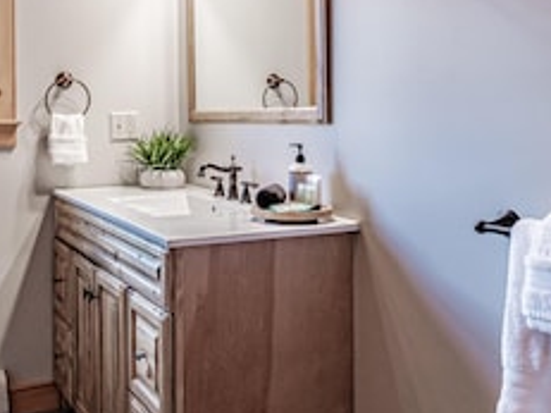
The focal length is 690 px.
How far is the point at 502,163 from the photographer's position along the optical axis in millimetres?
1515

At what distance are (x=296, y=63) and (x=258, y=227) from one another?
586 mm

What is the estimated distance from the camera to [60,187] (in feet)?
8.98

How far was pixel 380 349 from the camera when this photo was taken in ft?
6.25

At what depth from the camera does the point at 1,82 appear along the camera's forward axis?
8.36 ft

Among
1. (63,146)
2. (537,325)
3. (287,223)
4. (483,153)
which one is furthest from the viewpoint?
(63,146)

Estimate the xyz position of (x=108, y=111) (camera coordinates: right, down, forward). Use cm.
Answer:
(-71, -40, 280)

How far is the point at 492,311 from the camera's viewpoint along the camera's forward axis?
5.15ft

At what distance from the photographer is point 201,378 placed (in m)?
1.77

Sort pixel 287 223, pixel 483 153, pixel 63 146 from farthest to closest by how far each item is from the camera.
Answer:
pixel 63 146 → pixel 287 223 → pixel 483 153

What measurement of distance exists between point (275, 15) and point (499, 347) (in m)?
1.23

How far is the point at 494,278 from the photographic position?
156cm

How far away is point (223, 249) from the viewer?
1.76 m

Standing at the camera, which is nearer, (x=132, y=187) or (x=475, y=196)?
(x=475, y=196)

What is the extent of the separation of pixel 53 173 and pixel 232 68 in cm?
86

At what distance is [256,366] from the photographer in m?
1.85

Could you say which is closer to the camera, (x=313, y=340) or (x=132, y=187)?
(x=313, y=340)

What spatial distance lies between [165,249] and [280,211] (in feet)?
1.27

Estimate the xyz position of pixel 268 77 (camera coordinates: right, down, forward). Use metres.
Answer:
(-0.03, -0.44, 2.29)

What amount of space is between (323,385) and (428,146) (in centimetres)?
73

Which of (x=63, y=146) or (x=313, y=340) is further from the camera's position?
(x=63, y=146)

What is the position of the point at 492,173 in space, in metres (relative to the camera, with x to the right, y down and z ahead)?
(0.46, -0.08, 1.54)

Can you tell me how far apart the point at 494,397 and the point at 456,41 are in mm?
785
